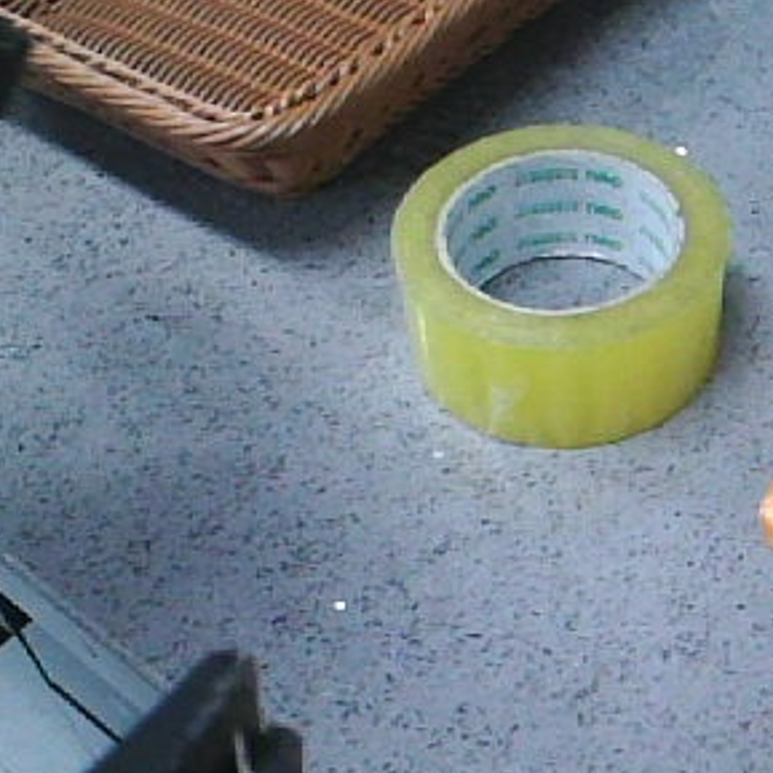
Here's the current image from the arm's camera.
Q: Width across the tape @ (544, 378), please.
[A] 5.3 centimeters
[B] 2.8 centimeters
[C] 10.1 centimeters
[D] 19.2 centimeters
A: C
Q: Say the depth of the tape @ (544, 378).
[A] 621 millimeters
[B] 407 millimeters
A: B
